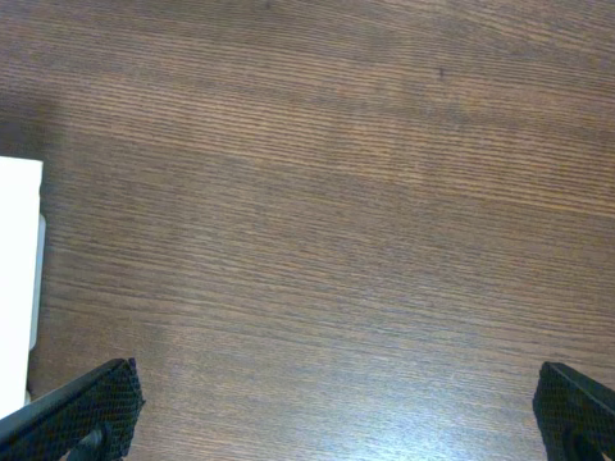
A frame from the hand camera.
depth to the spot at (345, 185) (centimetres): 24.7
the spot at (281, 409) distance from the spot at (441, 384) (centimetres): 9.7
the spot at (281, 409) z-depth (centimetres): 24.9
